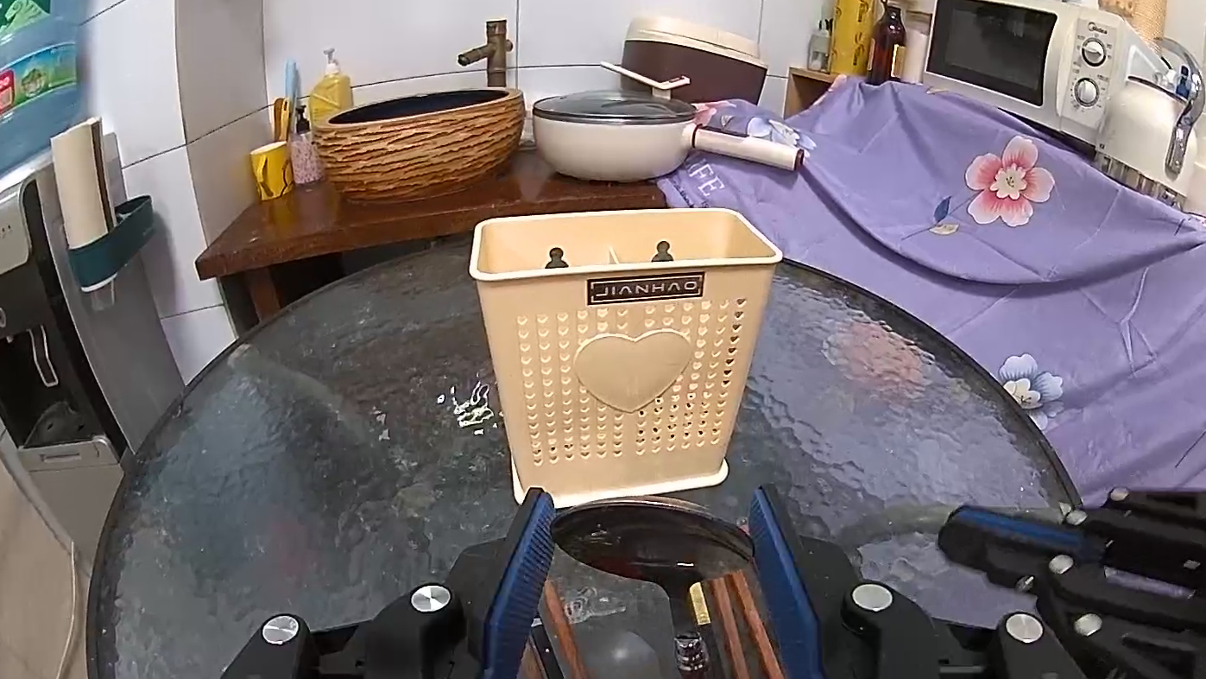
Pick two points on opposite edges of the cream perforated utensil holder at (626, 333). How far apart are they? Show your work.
Physical size ~ 13.0 cm
Edge pixels: (492, 364), (754, 349)
Size in pixels = sqrt((754 - 492)**2 + (364 - 349)**2) = 262 px
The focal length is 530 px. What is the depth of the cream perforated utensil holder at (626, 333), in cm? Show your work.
Depth = focal length * physical size / size in pixels = 530 * 13.0 / 262 = 26.3 cm
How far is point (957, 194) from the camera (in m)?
0.758
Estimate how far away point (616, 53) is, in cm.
108.1
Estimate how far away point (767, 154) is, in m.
0.783
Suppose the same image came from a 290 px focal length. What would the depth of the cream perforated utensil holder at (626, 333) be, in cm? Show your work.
Depth = focal length * physical size / size in pixels = 290 * 13.0 / 262 = 14.4 cm
